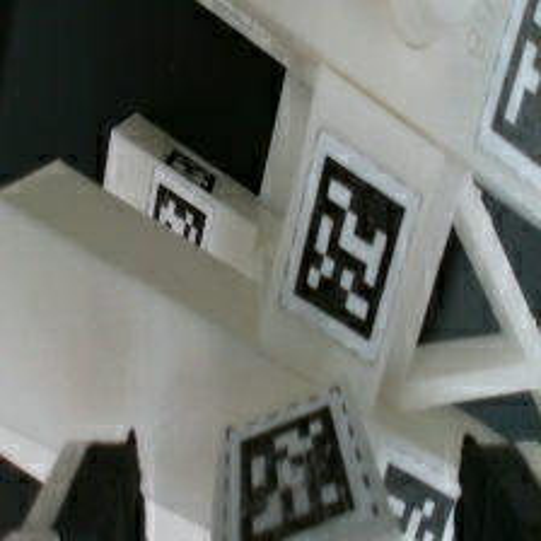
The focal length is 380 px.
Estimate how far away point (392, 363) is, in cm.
10.0
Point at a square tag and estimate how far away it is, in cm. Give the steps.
Location: (356, 220)
Endpoints: (295, 233), (402, 262)
Size in pixels = sqrt((402 - 295)**2 + (262 - 233)**2) = 111 px
Real size ~ 2.5 cm
Depth = focal length * real size / size in pixels = 380 * 2.5 / 111 = 8.6 cm
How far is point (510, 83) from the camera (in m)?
0.083
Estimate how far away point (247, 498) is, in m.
0.071
